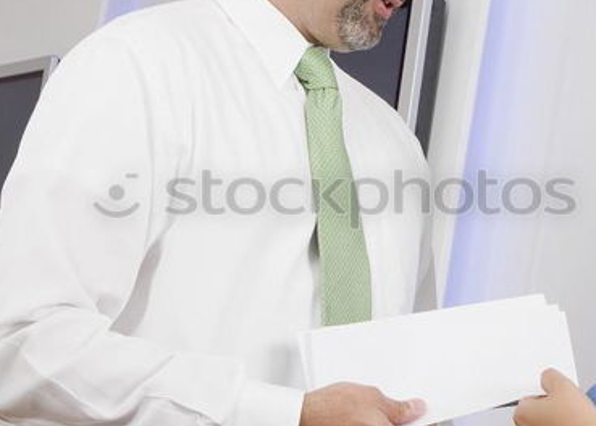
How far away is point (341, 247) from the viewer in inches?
65.9

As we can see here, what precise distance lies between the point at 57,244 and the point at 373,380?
40 centimetres

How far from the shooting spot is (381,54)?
10.5 ft

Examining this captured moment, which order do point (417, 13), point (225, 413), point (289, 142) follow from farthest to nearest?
1. point (417, 13)
2. point (289, 142)
3. point (225, 413)

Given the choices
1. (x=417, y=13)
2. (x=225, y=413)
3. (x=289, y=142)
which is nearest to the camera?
(x=225, y=413)

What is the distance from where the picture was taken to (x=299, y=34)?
182 cm

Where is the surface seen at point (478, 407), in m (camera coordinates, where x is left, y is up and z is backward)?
(-0.21, -0.23, -1.46)

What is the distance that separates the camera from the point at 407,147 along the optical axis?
2.03m

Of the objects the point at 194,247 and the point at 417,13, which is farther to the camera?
the point at 417,13

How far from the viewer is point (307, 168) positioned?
172cm

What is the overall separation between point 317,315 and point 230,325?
0.13 m

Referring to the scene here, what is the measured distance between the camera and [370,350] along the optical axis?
1.47 meters

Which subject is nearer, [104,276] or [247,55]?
[104,276]

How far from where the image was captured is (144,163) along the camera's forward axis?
1553 millimetres

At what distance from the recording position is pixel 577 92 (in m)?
3.05

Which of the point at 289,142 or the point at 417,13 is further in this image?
the point at 417,13

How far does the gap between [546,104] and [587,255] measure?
16.7 inches

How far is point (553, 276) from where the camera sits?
9.83 feet

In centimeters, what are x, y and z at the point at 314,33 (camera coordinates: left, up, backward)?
(-2, 26, -183)

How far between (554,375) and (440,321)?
16 centimetres

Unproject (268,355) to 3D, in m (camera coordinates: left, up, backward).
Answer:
(0.04, -0.18, -1.61)

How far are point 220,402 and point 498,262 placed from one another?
1.83 metres

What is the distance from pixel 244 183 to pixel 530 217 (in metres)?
1.59
